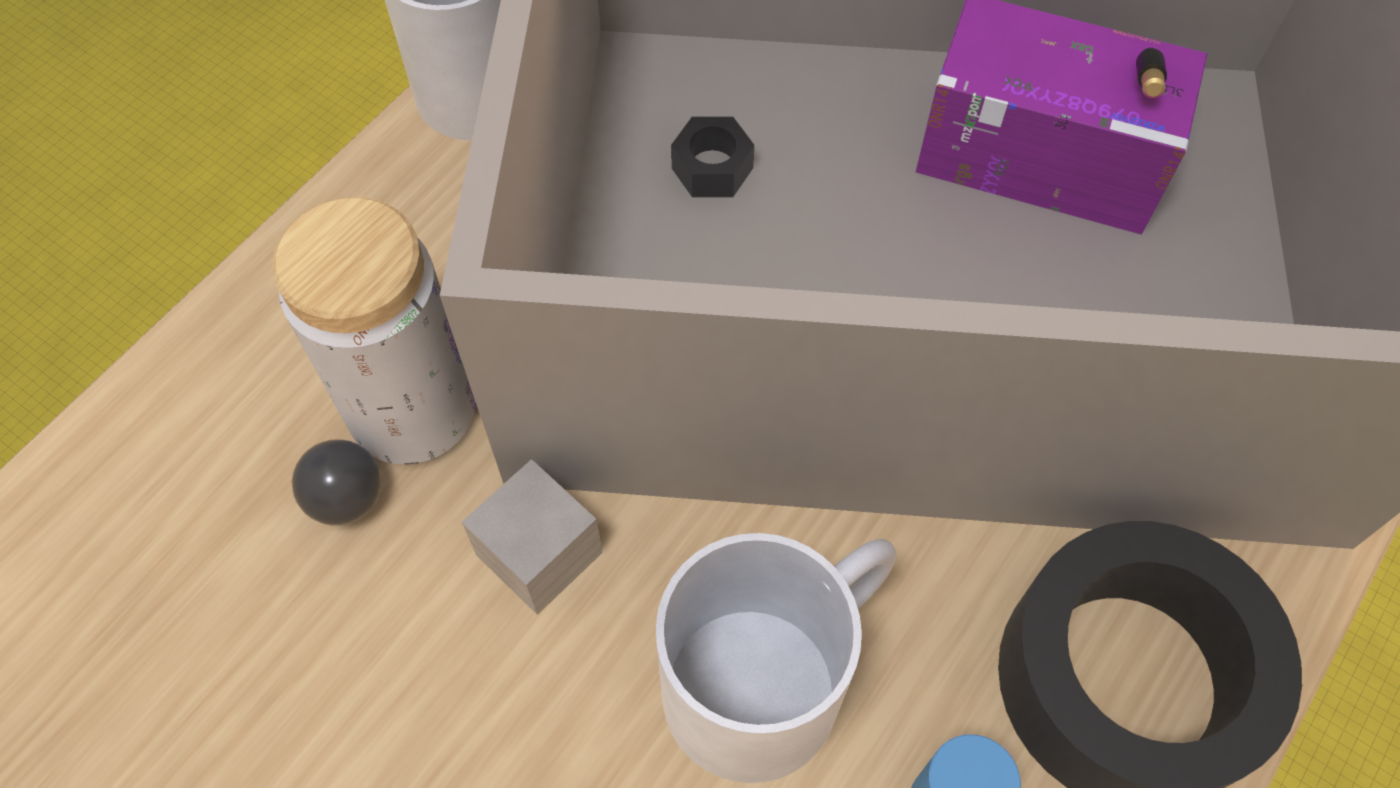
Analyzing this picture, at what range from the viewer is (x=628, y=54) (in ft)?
2.403

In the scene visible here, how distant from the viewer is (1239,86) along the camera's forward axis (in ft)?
2.367

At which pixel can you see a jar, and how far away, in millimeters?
(375, 327), 509 millimeters

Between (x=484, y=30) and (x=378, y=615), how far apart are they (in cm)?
29.1

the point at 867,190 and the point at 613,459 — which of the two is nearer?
the point at 613,459

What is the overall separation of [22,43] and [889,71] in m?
1.729

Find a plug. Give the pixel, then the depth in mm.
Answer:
(1151, 72), 607 mm

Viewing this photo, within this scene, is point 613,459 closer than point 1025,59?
Yes

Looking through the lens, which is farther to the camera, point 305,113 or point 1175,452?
point 305,113

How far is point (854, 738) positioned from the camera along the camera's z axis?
0.555 m

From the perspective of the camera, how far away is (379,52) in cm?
195.9

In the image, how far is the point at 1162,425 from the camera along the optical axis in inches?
19.81

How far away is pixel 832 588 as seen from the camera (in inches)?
19.69

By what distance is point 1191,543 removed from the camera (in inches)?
21.50

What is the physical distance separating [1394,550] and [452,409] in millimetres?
1404

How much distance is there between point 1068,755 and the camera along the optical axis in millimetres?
518

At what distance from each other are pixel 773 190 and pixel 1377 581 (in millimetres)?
1228

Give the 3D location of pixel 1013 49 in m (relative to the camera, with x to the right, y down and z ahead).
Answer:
(0.157, -0.173, 0.641)

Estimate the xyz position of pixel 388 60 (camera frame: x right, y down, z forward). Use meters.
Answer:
(-0.476, -0.509, 1.951)
